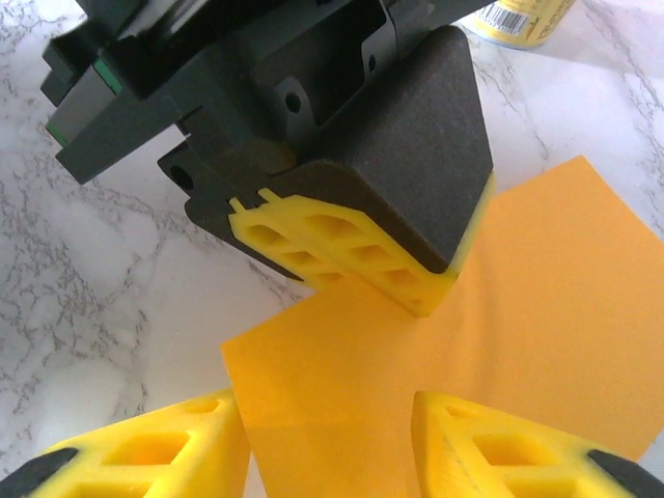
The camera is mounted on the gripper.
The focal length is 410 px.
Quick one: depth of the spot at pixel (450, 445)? 7 cm
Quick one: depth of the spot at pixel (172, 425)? 7 cm
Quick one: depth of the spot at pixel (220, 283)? 13 cm
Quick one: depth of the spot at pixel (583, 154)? 21 cm
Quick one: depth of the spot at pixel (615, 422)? 14 cm
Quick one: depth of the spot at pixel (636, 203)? 20 cm
